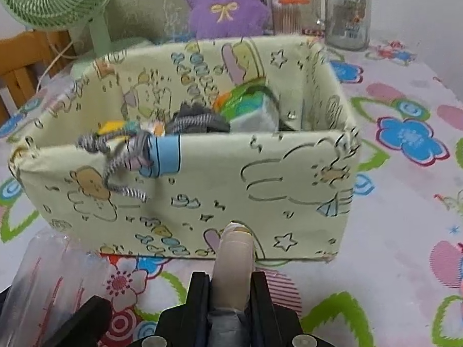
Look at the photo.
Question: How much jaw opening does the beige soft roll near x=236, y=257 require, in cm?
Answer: 1.4 cm

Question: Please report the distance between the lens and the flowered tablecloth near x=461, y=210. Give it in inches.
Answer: 8.2 in

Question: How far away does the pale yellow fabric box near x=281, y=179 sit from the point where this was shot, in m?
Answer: 0.147 m

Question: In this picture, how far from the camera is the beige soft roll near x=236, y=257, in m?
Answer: 0.113 m

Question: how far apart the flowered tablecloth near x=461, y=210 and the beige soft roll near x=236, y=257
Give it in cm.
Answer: 21.3 cm

